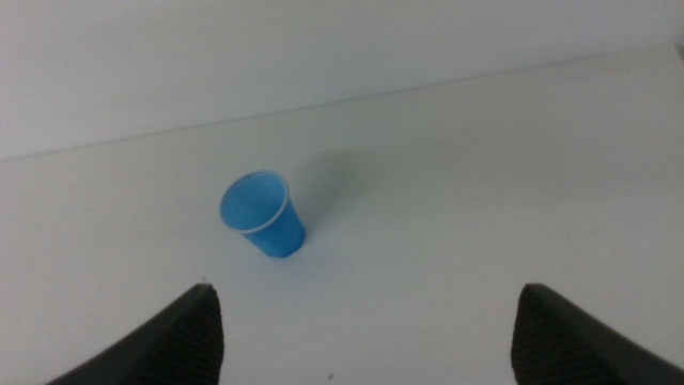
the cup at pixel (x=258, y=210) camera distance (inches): 19
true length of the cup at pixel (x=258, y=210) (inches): 3
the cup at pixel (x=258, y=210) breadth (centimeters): 6
